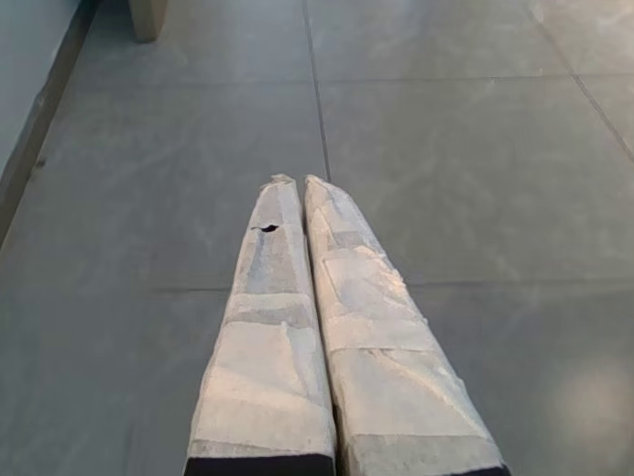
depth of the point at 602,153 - 4.2 feet
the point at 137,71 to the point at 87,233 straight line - 1.8 feet
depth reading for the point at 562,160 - 4.1 feet
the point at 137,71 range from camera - 4.7 feet
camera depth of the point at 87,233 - 3.4 feet
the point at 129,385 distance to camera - 2.8 feet
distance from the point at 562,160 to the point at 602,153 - 0.3 feet
